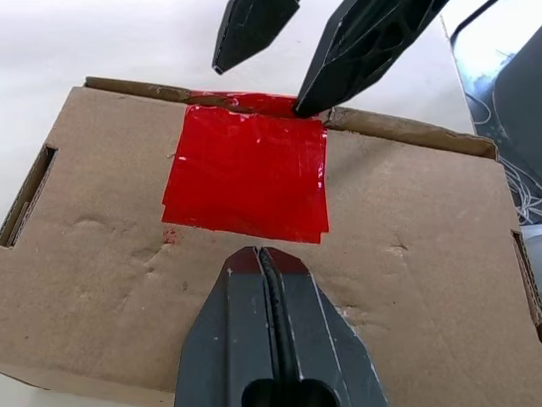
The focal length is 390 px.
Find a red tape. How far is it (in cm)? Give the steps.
Position in the image: (248, 171)
Opposite edges: (173, 164), (323, 182)
Size in the image = √((323 - 173)² + (182 - 164)²) = 151 px
True size ≈ 4.6 cm
Distance from the camera = focal length × true size / size in the image = 390 × 4.6 / 151 = 11.9 cm
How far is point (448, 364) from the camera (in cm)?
9.3
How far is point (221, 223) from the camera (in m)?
0.113
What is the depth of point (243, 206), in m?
0.116
